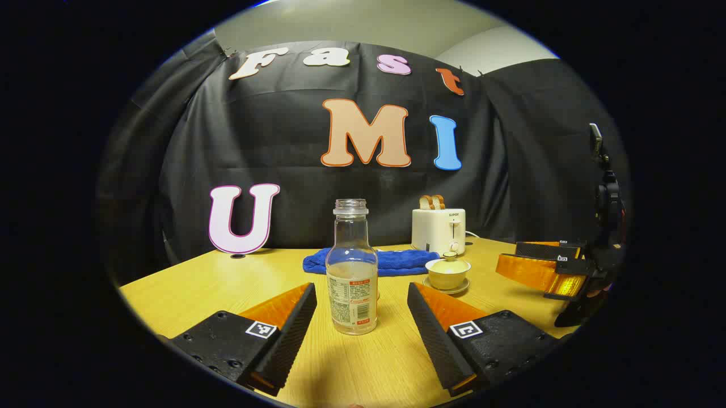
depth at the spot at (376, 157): 638 millimetres
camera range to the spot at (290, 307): 100 millimetres
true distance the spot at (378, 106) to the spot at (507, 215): 791 millimetres
